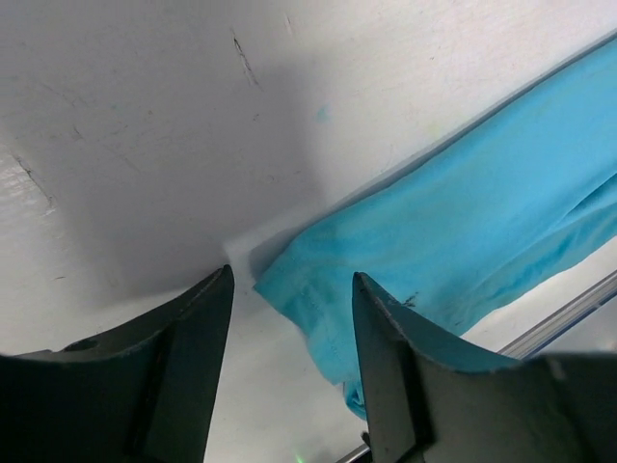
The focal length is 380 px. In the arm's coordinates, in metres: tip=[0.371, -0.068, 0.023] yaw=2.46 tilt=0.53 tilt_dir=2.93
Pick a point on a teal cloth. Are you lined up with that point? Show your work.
Teal cloth: at (513, 204)
Where the gripper would land: (280, 261)
Gap right in the picture ≈ 0.140 m
Gap up in the picture ≈ -0.010 m (measured parallel to the ground, though from here the point appears above the landing spot)
Picture right, in the arm's axes = (cos(yaw), sin(yaw)) = (cos(2.46), sin(2.46)) = (-0.777, 0.630)
Picture up, in the arm's axes = (-sin(yaw), cos(yaw)) = (-0.630, -0.777)
Move = gap right * picture right + gap up * picture up = 0.140 * (-0.777, 0.630) + (-0.010) * (-0.630, -0.777) = (-0.102, 0.096) m
New position = tip + move = (0.371, -0.068) + (-0.102, 0.096) = (0.269, 0.028) m
Length of the move = sqrt((-0.102)^2 + 0.096^2) = 0.140 m
Lined up (within 0.02 m)? 0.140 >= 0.02, so no
